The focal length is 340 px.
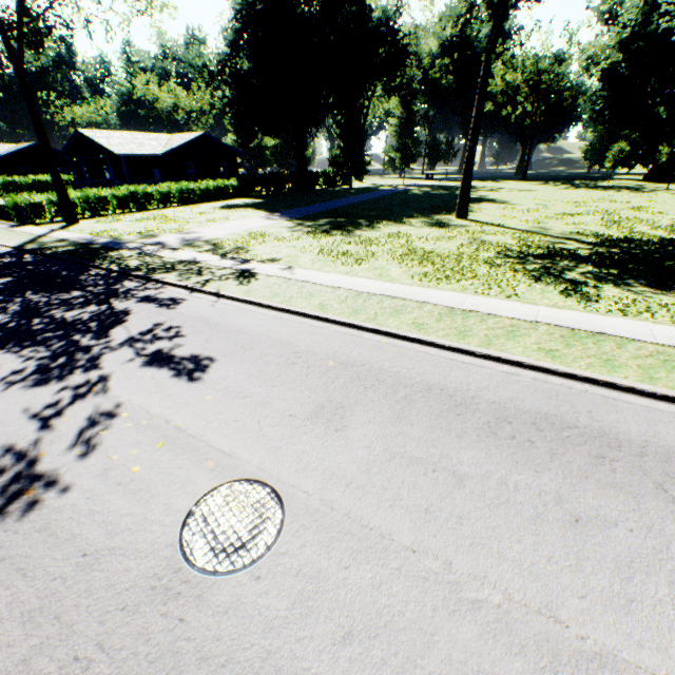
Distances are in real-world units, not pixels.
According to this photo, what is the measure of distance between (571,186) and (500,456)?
5483 centimetres

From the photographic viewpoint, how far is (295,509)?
3934mm

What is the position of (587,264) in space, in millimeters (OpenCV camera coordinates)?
(9388, -2747, 12648)

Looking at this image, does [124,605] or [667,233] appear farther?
[667,233]

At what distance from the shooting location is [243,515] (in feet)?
12.8

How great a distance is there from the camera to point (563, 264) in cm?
1270

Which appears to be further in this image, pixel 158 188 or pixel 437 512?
pixel 158 188

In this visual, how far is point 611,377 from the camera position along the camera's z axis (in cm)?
601

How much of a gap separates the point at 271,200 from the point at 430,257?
26334 mm

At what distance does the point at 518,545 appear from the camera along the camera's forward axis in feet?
11.6

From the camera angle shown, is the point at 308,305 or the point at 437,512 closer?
the point at 437,512

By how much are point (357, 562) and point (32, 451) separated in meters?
4.80

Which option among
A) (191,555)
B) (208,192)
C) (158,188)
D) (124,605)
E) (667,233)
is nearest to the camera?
(124,605)

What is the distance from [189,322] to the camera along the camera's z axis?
8.66 metres

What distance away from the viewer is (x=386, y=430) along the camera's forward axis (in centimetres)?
505

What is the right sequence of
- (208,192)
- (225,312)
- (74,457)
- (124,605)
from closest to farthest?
(124,605) → (74,457) → (225,312) → (208,192)

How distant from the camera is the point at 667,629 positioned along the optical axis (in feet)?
9.47

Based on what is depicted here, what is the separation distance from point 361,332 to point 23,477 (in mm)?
6187

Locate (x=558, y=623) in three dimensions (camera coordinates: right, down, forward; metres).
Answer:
(1.92, 2.49, 2.93)

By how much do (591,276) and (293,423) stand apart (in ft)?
37.8

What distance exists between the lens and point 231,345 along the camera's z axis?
7512mm

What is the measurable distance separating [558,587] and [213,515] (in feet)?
11.8

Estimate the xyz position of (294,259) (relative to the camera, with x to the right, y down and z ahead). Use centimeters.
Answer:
(-176, -320, 1392)
